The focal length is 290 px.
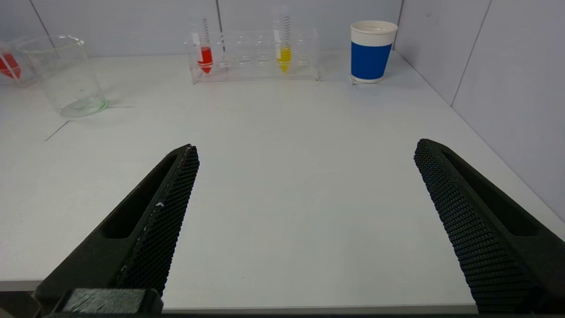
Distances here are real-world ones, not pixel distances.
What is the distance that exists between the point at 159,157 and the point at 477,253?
34.9 centimetres

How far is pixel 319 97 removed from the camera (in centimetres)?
47.9

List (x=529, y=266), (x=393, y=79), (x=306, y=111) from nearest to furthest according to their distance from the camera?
(x=529, y=266)
(x=306, y=111)
(x=393, y=79)

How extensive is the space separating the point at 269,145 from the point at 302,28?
397 millimetres

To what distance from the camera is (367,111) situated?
1.442ft

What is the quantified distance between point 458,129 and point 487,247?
37.0 cm

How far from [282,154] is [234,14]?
1.398ft

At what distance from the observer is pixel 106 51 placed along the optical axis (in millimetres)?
682

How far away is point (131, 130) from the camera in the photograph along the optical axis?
413 millimetres

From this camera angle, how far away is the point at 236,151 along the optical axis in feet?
1.20

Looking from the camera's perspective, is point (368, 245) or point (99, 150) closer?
point (368, 245)

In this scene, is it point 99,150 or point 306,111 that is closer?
point 99,150

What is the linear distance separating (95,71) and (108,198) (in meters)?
0.45

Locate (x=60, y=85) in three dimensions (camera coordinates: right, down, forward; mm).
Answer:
(-329, -114, 418)

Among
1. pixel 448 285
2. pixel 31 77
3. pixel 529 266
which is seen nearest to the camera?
pixel 529 266

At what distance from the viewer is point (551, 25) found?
276 millimetres

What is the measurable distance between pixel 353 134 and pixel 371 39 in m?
0.18

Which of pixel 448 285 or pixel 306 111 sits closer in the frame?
pixel 448 285

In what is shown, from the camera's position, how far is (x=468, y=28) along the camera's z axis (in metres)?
0.40

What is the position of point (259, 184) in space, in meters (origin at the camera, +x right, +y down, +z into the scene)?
(-0.028, 0.024, 0.316)

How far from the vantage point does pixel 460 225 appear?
0.302ft

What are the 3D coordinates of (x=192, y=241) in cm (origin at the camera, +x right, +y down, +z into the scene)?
(-8.4, 7.1, 26.0)

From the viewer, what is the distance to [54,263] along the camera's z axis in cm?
24.5
